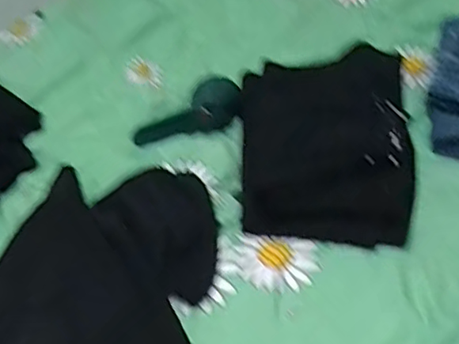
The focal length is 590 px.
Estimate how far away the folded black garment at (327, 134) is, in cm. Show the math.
Edges: (361, 44), (361, 247)
Actual span across the line of sight ≈ 24.9 cm
Span in pixels = 247 - 44 = 203 px
Depth = focal length · actual span / span in pixels = 590 · 24.9 / 203 = 72.4 cm
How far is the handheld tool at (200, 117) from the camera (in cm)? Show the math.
Edges: (139, 146), (230, 79)
Actual span across the line of sight ≈ 15.6 cm
Span in pixels = √((230 - 139)² + (146 - 79)²) = 113 px
Depth = focal length · actual span / span in pixels = 590 · 15.6 / 113 = 81.5 cm
